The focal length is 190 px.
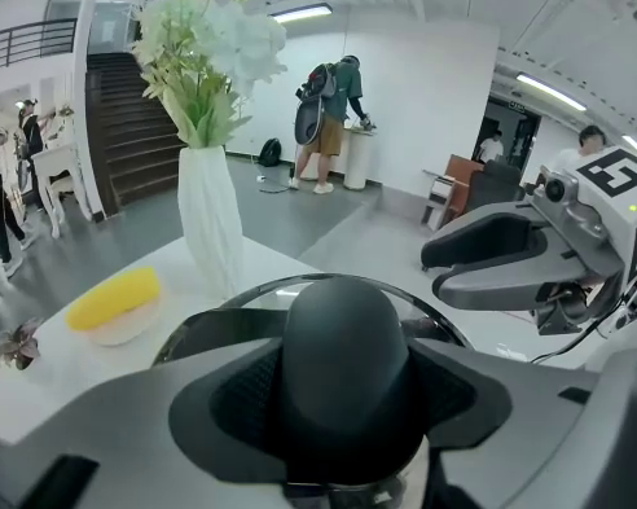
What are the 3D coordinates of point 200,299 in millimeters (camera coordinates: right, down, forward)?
(-185, 71, 285)

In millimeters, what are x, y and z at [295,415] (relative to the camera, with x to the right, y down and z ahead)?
(-12, 72, 75)

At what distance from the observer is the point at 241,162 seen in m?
3.208

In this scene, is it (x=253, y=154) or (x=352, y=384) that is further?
(x=253, y=154)

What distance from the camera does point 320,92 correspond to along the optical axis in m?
1.494

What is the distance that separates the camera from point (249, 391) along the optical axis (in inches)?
3.19

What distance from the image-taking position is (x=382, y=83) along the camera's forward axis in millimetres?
1901

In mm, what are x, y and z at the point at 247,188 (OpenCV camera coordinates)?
(-853, -776, 2221)

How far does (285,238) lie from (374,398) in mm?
1409

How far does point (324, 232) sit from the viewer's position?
5.084ft

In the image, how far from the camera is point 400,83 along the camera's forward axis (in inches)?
70.92

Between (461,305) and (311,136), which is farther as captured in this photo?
(311,136)

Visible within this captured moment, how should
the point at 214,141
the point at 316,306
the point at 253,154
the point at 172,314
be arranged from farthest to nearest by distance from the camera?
the point at 253,154, the point at 172,314, the point at 214,141, the point at 316,306

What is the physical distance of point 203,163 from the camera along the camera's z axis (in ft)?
0.587

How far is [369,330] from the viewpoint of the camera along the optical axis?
9.6cm

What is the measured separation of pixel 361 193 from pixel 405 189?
2.237 ft

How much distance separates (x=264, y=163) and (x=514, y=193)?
345.1cm

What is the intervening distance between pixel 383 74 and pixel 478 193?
197.1 cm

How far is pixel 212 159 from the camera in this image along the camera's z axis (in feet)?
0.603

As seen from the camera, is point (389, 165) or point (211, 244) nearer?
point (211, 244)

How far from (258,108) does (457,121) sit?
3.191 metres

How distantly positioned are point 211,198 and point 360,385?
0.214 m

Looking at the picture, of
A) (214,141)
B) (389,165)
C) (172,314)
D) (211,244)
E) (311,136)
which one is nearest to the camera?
(214,141)
